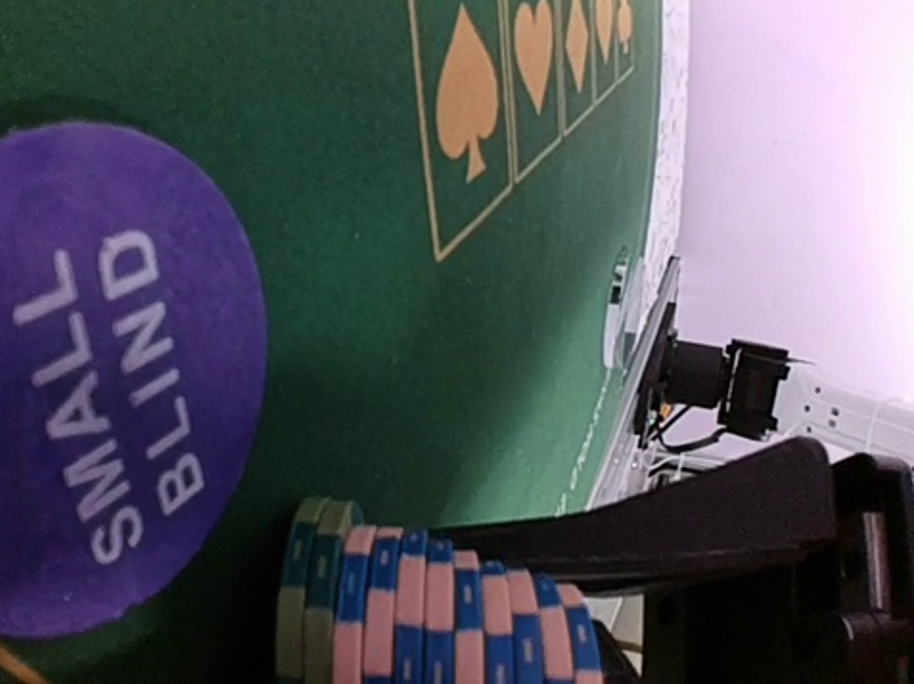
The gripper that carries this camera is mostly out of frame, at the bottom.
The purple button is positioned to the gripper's left.
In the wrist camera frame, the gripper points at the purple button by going up.
